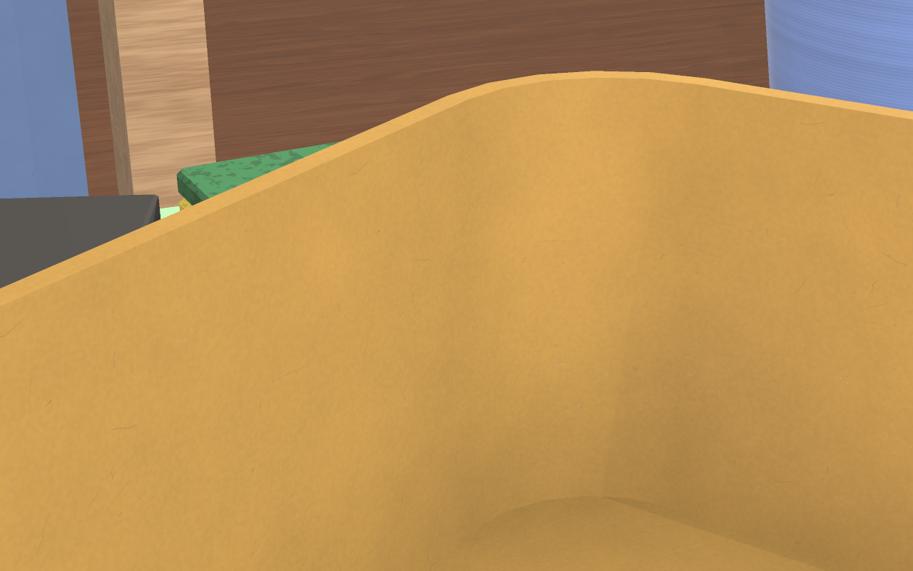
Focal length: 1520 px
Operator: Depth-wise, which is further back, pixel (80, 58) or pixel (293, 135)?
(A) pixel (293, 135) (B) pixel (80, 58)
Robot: B
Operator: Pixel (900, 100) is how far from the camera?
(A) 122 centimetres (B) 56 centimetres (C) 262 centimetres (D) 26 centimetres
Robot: D
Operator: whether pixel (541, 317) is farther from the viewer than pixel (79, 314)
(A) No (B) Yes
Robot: B
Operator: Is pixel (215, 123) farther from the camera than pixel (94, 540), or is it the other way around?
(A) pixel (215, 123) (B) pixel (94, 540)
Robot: A
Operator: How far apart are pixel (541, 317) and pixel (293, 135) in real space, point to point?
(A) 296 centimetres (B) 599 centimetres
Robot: A
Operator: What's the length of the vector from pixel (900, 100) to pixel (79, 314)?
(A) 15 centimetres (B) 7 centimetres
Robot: A
